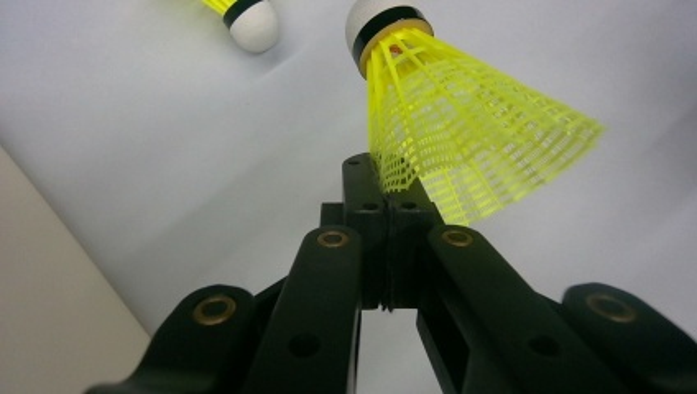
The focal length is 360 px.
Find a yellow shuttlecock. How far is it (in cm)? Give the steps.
Location: (467, 133)
Opposite edges: (401, 189), (481, 63)
Size in pixels = √((481 - 401)² + (189 - 63)²) = 149 px
True size ≈ 3.8 cm
Distance from the camera = focal length · true size / size in pixels = 360 · 3.8 / 149 = 9.2 cm
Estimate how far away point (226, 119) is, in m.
0.196
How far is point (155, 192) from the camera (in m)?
0.188
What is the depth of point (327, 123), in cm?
20.2
